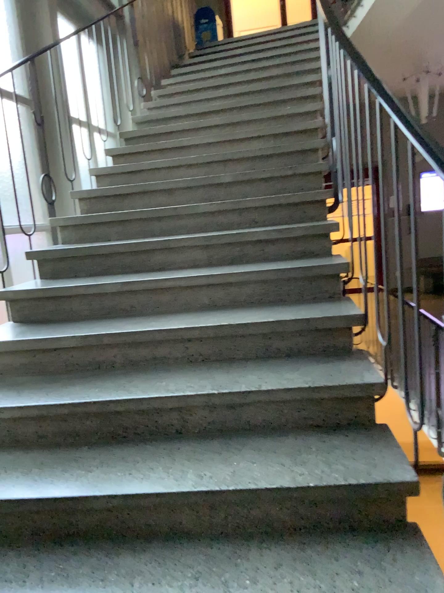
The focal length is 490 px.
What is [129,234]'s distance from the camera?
277 centimetres

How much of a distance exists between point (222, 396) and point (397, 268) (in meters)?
0.68

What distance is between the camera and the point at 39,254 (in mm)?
2576

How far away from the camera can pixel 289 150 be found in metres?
3.24

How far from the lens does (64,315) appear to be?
224 centimetres

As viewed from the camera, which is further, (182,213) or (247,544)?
(182,213)

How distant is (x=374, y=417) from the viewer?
160cm

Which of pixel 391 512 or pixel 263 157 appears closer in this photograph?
pixel 391 512

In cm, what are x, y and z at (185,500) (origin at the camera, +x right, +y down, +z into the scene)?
(-10, 59, 137)

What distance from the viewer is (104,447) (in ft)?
5.41

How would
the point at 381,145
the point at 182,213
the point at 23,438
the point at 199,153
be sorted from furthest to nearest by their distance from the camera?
1. the point at 199,153
2. the point at 182,213
3. the point at 23,438
4. the point at 381,145

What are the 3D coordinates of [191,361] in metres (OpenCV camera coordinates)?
(-0.11, 0.28, 1.91)

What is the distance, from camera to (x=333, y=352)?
6.11ft

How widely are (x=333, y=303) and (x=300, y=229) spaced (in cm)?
50

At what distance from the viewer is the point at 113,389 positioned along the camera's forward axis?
1.71 meters

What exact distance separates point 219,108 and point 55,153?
1.41 m

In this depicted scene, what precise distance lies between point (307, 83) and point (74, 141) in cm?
197

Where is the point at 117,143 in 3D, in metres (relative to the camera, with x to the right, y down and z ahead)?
(-0.82, -1.16, 3.91)

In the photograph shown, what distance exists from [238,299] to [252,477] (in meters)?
0.95

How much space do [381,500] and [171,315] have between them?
1.16 metres

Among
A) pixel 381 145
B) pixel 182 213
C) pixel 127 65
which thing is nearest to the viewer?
pixel 381 145

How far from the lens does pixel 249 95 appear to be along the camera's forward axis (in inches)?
168

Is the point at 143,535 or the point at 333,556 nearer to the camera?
the point at 333,556
